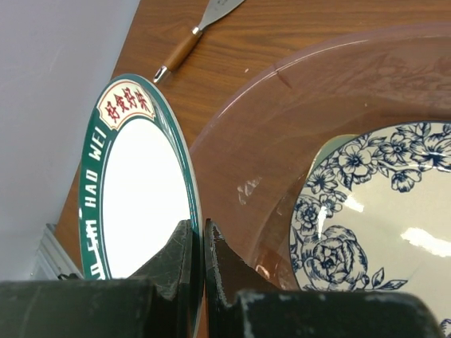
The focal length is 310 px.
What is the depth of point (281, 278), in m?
0.386
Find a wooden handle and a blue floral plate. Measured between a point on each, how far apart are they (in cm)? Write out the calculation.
Wooden handle: pixel (174, 60), depth ≈ 56.4 cm
Blue floral plate: pixel (370, 229), depth ≈ 29.9 cm
Offset in the image plane ≈ 34.4 cm
Depth offset = 56.4 - 29.9 = 26.5 cm
Straight-line distance = √(offset in the image plane² + depth offset²) = √(34.4² + 26.5²) = 43.4 cm
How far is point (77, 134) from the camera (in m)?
0.777
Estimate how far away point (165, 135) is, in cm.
18.0
